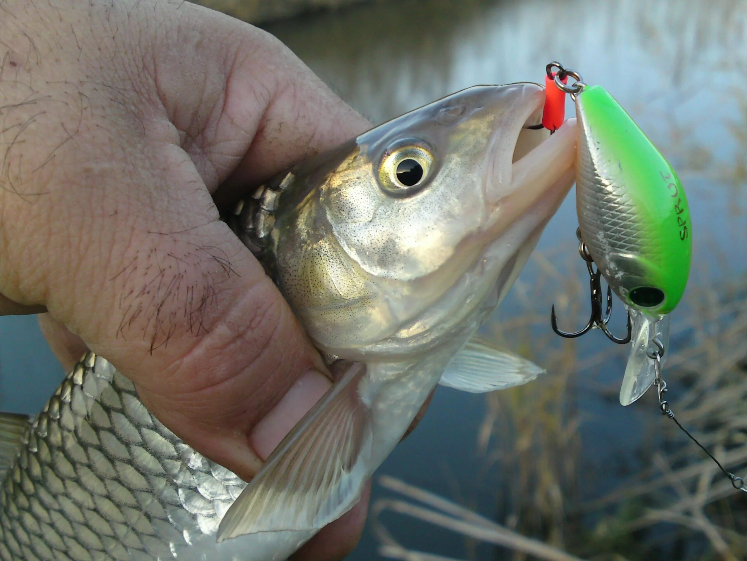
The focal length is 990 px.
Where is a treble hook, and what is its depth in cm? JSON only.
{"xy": [596, 303], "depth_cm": 15.6}
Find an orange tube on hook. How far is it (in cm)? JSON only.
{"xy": [553, 103], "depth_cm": 15.5}
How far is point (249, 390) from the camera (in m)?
0.158
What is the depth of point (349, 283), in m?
0.162
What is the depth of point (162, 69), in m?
0.163
